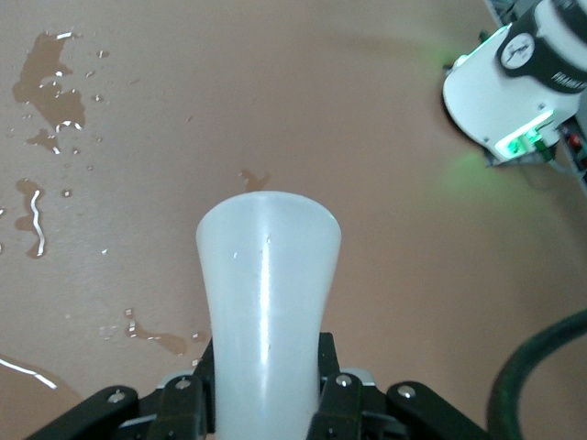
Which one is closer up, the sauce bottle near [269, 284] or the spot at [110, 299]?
sauce bottle near [269, 284]
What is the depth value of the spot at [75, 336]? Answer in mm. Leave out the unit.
277
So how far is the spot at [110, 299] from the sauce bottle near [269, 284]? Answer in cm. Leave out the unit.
23.3
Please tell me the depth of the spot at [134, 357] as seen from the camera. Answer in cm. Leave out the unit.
28.6
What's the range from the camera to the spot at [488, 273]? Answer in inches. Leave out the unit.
17.6
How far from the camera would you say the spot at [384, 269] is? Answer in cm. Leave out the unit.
39.7
